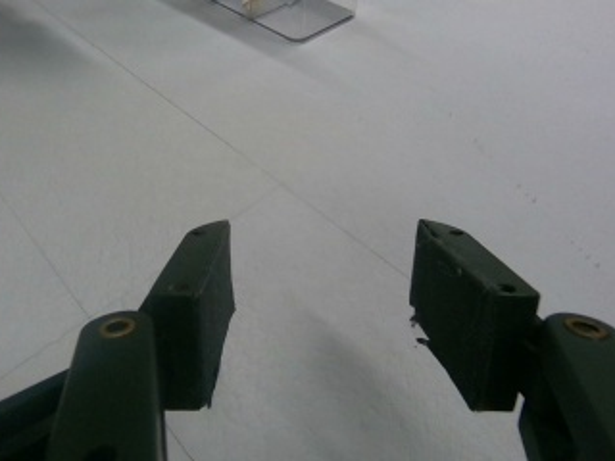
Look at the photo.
[INFO] point column 608, row 337 depth from viewpoint: 6.5 cm
[INFO] point column 227, row 365 camera range: 13.3 cm
[INFO] point column 110, row 62 depth (from camera): 24.1 cm
[INFO] closer to camera (point column 489, row 371 vs point column 270, row 229): point column 489, row 371
[INFO] point column 314, row 346 z distance from camera: 13.8 cm
[INFO] sensor-to-point column 229, row 173 distance: 18.7 cm
